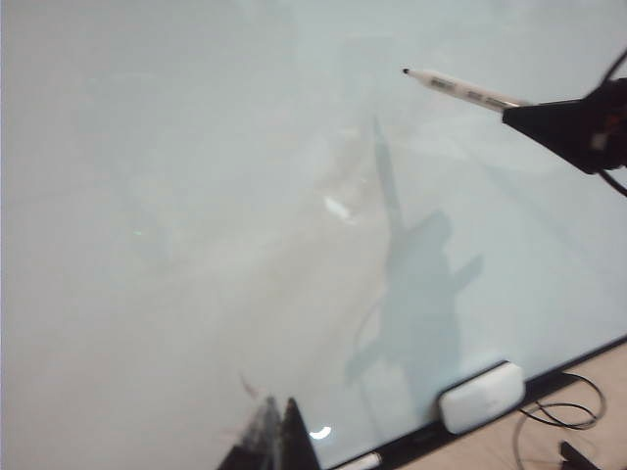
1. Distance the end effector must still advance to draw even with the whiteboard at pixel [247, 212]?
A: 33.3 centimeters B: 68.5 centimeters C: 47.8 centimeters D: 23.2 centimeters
A
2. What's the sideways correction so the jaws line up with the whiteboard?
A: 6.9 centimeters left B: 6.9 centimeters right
A
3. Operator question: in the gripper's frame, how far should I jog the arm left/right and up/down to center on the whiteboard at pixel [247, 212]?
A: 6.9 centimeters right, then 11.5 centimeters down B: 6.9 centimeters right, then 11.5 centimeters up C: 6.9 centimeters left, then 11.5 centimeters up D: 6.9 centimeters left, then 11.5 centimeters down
D
